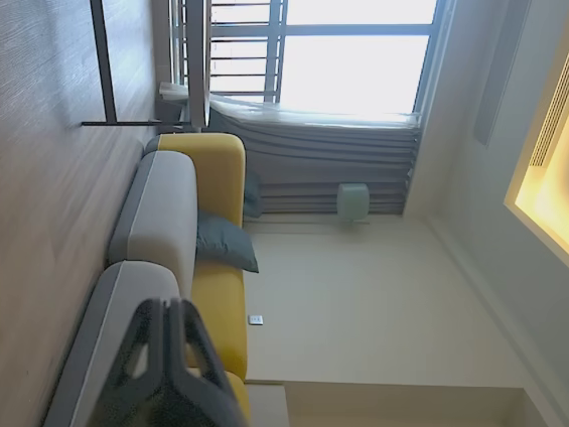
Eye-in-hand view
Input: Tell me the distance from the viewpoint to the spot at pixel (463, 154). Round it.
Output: Seen from the camera, the spot at pixel (463, 154) lies at a depth of 4.0 meters.
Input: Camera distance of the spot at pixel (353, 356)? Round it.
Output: The spot at pixel (353, 356) is at a depth of 2.8 meters.
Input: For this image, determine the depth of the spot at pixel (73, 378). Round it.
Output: The spot at pixel (73, 378) lies at roughly 1.3 meters from the camera.
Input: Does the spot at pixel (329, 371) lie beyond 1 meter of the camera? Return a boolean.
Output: true
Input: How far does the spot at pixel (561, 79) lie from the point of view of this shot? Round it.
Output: The camera is separated from the spot at pixel (561, 79) by 2.8 meters.
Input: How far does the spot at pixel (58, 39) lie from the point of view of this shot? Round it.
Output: From where the picture was taken, the spot at pixel (58, 39) is about 1.4 meters away.
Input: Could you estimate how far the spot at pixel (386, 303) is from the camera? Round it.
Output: From the viewpoint of this photo, the spot at pixel (386, 303) is 3.3 meters away.
